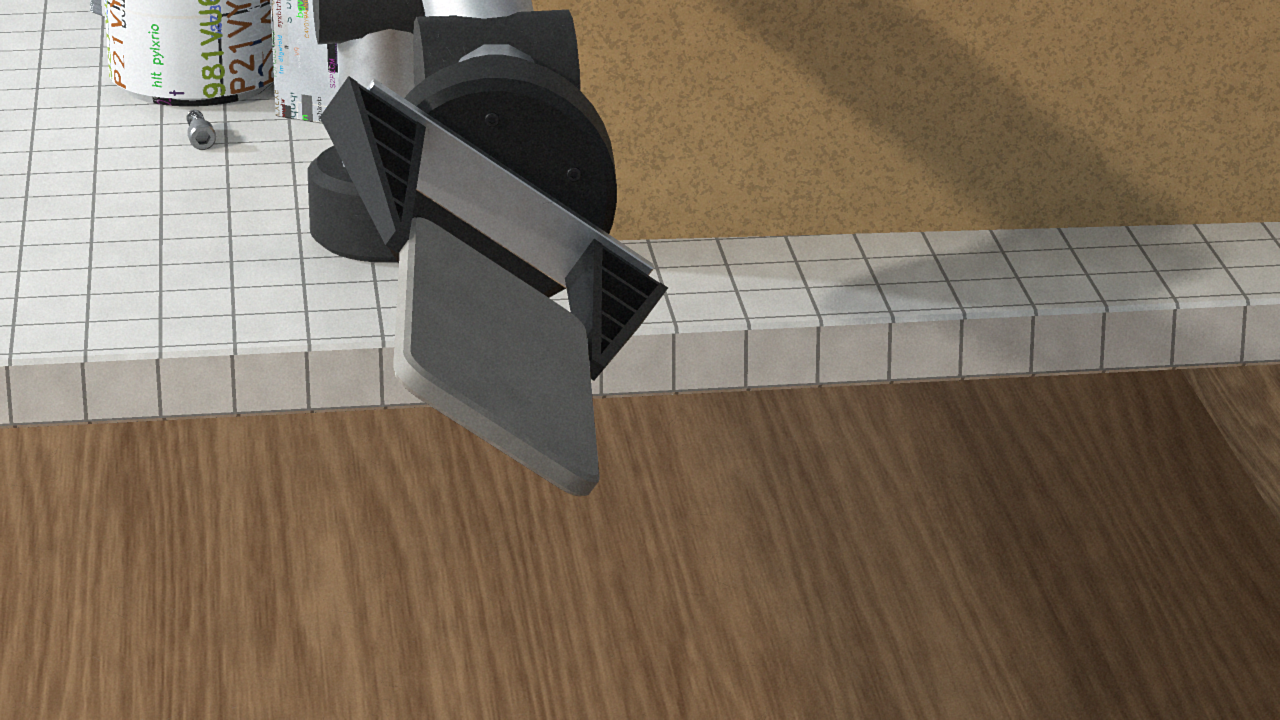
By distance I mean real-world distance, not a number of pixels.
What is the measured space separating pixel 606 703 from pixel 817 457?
1.422ft

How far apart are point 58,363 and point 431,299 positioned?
1.329 ft

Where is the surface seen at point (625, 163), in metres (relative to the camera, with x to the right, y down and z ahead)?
(-0.006, -0.084, 1.569)

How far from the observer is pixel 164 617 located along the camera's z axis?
264.3cm

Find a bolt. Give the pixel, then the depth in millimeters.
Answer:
(200,131), 1684 millimeters

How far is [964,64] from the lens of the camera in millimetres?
1562

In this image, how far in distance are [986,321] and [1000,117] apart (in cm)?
11.0

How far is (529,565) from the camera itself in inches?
107.01

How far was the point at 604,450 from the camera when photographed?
9.530 feet

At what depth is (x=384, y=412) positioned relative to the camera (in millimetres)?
2974

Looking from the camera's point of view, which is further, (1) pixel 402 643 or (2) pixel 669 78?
(1) pixel 402 643

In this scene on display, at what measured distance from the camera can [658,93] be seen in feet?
5.11

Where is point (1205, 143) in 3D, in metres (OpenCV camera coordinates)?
(0.244, -0.093, 1.584)

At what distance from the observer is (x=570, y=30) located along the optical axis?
4.526 feet

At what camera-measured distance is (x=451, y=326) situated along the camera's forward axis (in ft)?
3.57

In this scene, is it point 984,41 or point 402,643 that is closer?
point 984,41

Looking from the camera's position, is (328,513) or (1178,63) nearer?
(1178,63)

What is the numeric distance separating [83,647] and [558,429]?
5.201ft
